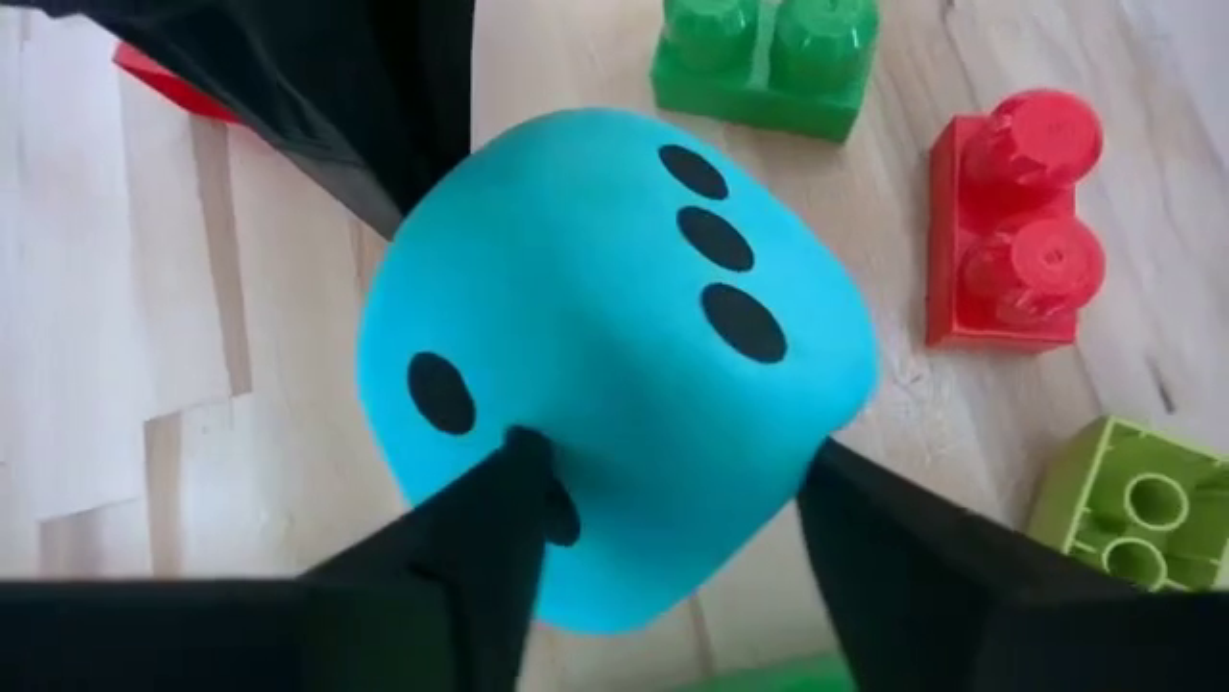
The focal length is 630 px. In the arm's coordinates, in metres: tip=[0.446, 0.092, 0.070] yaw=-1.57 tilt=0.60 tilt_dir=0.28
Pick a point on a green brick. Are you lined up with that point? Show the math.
Green brick: pixel (759, 68)
Going straight down, the gripper lands at: (676, 455)
Gap right in the picture: about 0.022 m
Gap up in the picture: about 0.115 m
Picture right, in the arm's axes = (cos(yaw), sin(yaw)) = (cos(-1.57), sin(-1.57)) = (0.001, -1.000)
Picture up, in the arm's axes = (-sin(yaw), cos(yaw)) = (1.000, 0.001)
Move = gap right * picture right + gap up * picture up = 0.022 * (0.001, -1.000) + 0.115 * (1.000, 0.001) = (0.115, -0.022) m
New position = tip + move = (0.446, 0.092) + (0.115, -0.022) = (0.561, 0.070) m
Length of the move = sqrt(0.115^2 + (-0.022)^2) = 0.117 m
Lined up (within 0.02 m)? 0.117 >= 0.02, so no
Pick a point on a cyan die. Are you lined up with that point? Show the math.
Cyan die: pixel (615, 356)
Going straight down, the gripper lands at: (676, 455)
Gap right in the picture: about -0.007 m
Gap up in the picture: about 0.014 m
Picture right, in the arm's axes = (cos(yaw), sin(yaw)) = (cos(-1.57), sin(-1.57)) = (0.001, -1.000)
Picture up, in the arm's axes = (-sin(yaw), cos(yaw)) = (1.000, 0.001)
Move = gap right * picture right + gap up * picture up = -0.007 * (0.001, -1.000) + 0.014 * (1.000, 0.001) = (0.014, 0.007) m
New position = tip + move = (0.446, 0.092) + (0.014, 0.007) = (0.460, 0.099) m
Length of the move = sqrt(0.014^2 + 0.007^2) = 0.016 m
Lined up (within 0.02 m)? 0.016 < 0.02, so yes
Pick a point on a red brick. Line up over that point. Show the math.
Red brick: pixel (1009, 231)
Going straight down, the gripper lands at: (676, 455)
Gap right in the picture: about 0.077 m
Gap up in the picture: about 0.055 m
Picture right, in the arm's axes = (cos(yaw), sin(yaw)) = (cos(-1.57), sin(-1.57)) = (0.001, -1.000)
Picture up, in the arm's axes = (-sin(yaw), cos(yaw)) = (1.000, 0.001)
Move = gap right * picture right + gap up * picture up = 0.077 * (0.001, -1.000) + 0.055 * (1.000, 0.001) = (0.055, -0.077) m
New position = tip + move = (0.446, 0.092) + (0.055, -0.077) = (0.501, 0.015) m
Length of the move = sqrt(0.055^2 + (-0.077)^2) = 0.095 m
Lined up before the move (within 0.02 m)? 0.095 >= 0.02, so no
